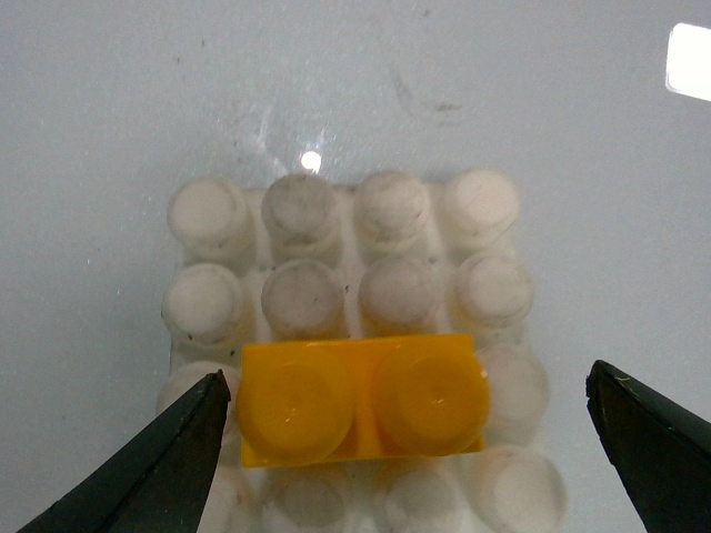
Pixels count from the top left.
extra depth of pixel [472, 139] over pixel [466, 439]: 10.9 cm
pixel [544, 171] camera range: 20.8 cm
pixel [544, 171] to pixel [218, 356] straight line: 16.6 cm
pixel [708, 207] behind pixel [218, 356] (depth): 5.8 cm
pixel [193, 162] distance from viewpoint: 20.0 cm
